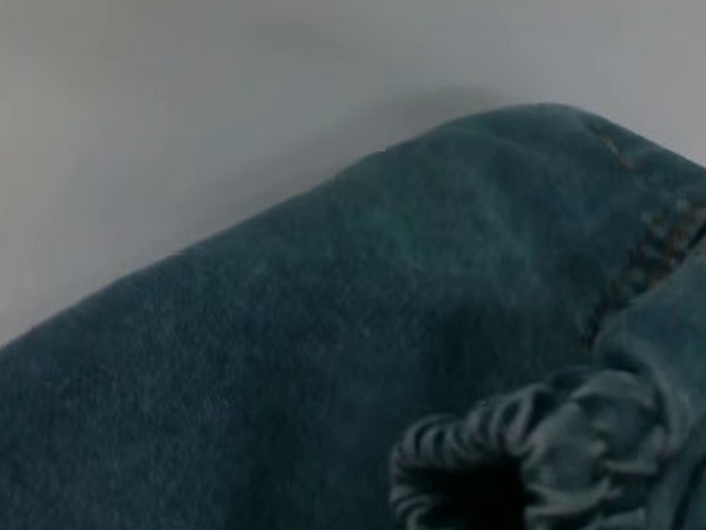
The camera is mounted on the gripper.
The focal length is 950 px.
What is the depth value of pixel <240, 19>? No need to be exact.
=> Looks like 11 in.
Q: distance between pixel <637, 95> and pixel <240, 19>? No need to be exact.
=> Somewhere around 6 in.
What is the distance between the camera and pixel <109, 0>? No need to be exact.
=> Somewhere near 11 in.
